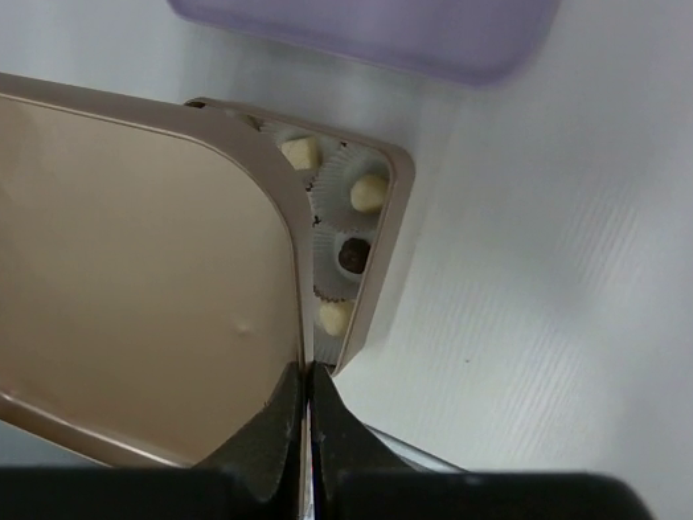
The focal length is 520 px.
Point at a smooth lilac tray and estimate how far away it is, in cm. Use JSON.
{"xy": [376, 0], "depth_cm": 37.3}
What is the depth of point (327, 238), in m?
0.417
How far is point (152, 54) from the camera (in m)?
0.461
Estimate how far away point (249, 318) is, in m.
0.149
